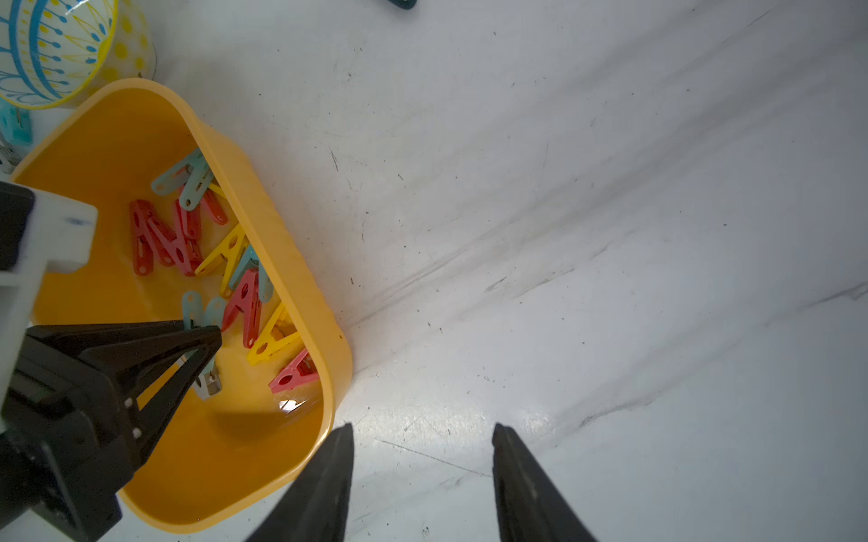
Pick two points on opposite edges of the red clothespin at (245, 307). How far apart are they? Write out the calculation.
Real size ≈ 2.4 cm
Edges: (227, 304), (260, 310)
Size in the image = √((260 − 227)² + (310 − 304)²) = 34 px
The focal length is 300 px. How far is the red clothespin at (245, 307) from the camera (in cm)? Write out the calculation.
Distance = focal length × real size / size in the image = 300 × 2.4 / 34 = 21.2 cm
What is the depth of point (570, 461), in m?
0.212
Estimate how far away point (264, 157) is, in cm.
23.8
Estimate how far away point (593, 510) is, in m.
0.211
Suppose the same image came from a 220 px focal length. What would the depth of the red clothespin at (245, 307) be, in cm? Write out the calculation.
Distance = focal length × real size / size in the image = 220 × 2.4 / 34 = 15.5 cm
